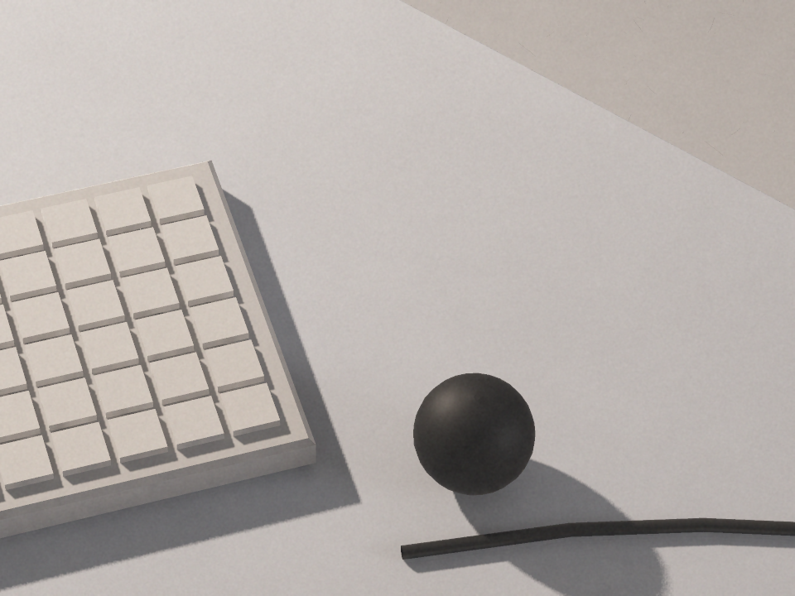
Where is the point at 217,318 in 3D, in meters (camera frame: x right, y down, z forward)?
(-0.061, 0.007, 1.001)

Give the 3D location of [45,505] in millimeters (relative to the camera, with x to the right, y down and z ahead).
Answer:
(-113, 67, 956)

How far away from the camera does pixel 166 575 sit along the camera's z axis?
956 millimetres

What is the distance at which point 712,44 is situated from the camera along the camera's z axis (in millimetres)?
2267

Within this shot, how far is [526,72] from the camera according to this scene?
110.0 centimetres

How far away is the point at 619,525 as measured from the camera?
3.173 ft

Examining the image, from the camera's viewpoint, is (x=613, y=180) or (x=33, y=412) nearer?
(x=33, y=412)

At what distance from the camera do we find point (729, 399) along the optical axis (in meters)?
1.007

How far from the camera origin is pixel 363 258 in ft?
3.416

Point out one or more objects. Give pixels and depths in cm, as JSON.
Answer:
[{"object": "ball", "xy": [474, 434], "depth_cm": 95.0}]

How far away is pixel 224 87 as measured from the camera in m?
1.091

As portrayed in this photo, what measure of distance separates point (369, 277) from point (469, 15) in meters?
1.263

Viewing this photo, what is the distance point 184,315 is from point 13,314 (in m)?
0.057

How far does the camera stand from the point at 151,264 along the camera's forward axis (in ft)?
3.331

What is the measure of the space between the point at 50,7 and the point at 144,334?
0.175m

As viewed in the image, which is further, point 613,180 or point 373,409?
point 613,180

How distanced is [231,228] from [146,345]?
6.0 cm

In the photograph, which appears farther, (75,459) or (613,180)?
(613,180)
